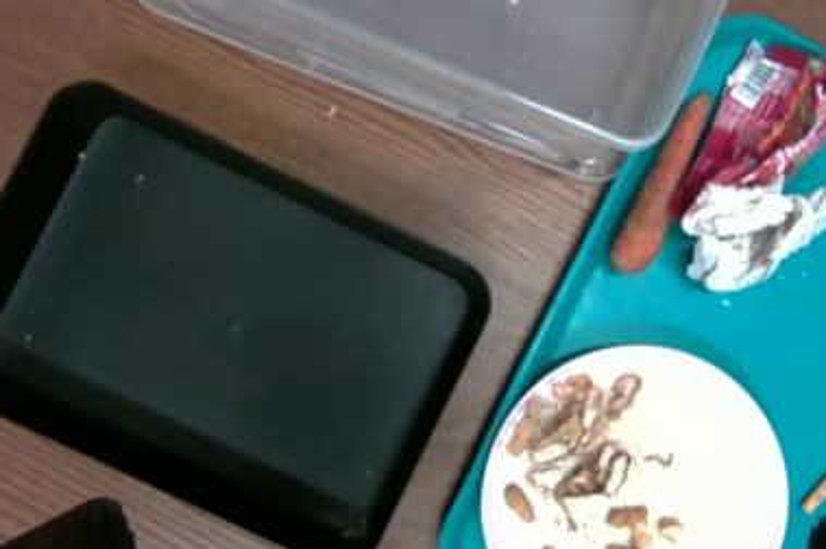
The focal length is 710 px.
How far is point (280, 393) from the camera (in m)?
0.424
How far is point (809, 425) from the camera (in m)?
0.450
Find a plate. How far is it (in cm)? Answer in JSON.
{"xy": [696, 417], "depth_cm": 43.4}
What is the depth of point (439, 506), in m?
0.433
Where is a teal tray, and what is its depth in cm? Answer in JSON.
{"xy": [822, 338], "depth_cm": 45.3}
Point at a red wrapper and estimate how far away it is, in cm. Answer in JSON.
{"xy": [783, 110], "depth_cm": 43.9}
